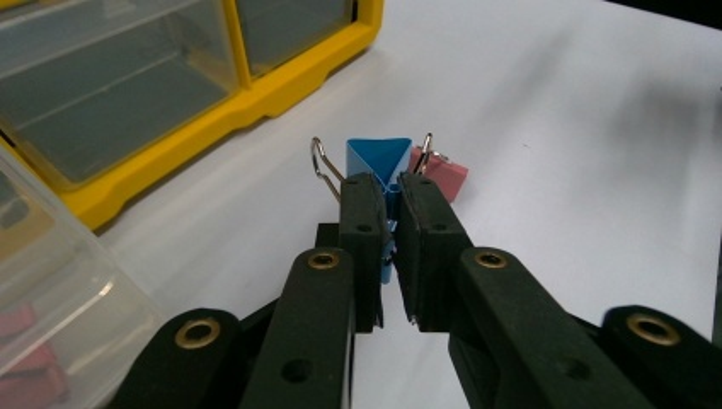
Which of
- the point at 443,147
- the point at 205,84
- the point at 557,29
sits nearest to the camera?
the point at 205,84

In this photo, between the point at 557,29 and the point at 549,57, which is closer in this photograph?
the point at 549,57

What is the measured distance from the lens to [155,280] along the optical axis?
181 mm

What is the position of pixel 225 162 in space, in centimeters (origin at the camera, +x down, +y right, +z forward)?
(-2.6, -8.5, 23.1)

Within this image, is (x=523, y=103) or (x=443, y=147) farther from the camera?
(x=523, y=103)

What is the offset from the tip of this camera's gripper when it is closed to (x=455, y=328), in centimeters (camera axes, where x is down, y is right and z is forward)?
(2.5, 1.1, -3.0)

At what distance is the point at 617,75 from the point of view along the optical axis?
320 millimetres

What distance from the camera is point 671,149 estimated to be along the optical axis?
265 mm

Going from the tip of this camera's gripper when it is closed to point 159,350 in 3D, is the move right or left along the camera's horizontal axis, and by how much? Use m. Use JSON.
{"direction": "left", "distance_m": 0.040}

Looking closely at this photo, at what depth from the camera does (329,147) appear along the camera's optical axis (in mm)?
245

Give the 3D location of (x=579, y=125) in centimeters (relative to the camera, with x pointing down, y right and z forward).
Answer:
(-6.0, 16.4, 27.5)

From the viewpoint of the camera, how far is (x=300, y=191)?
221mm

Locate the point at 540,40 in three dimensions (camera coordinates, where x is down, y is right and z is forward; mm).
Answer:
(-157, 171, 350)

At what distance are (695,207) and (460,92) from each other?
171 millimetres

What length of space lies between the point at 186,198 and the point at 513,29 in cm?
33.3

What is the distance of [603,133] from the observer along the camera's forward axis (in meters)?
0.271

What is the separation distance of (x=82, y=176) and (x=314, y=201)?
11.6 cm

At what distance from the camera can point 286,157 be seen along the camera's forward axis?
0.778 ft

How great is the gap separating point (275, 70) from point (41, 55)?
13.6 cm

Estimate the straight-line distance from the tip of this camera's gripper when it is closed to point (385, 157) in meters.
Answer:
0.051

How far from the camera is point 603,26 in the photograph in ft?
1.224

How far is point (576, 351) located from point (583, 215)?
0.202 meters

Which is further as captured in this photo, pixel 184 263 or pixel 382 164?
pixel 184 263

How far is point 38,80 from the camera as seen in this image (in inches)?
5.77

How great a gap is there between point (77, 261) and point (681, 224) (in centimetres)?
29.5

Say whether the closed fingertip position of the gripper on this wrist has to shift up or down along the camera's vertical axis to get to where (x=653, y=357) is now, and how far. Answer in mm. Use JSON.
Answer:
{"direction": "down", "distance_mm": 20}

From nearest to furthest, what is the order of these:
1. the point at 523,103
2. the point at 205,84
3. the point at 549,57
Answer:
the point at 205,84 < the point at 523,103 < the point at 549,57
